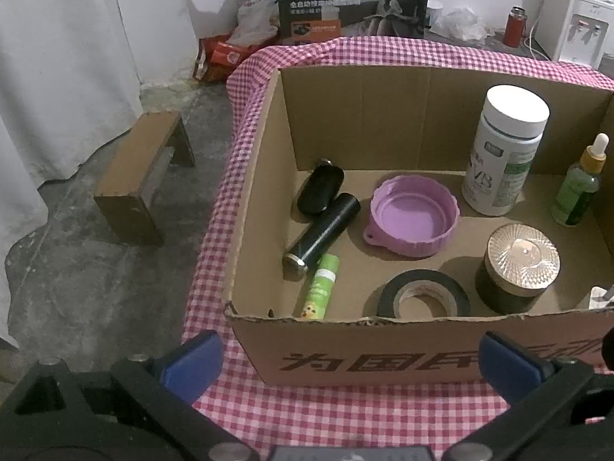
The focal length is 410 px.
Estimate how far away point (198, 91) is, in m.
1.319
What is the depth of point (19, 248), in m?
0.890
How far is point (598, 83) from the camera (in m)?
0.514
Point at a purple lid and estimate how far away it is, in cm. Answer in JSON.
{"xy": [416, 214], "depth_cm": 34.2}
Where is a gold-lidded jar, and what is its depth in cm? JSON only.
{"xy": [519, 266], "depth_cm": 26.8}
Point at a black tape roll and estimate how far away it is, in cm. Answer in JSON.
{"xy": [422, 281], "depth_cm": 29.5}
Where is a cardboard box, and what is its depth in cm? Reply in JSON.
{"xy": [379, 123], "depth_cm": 34.6}
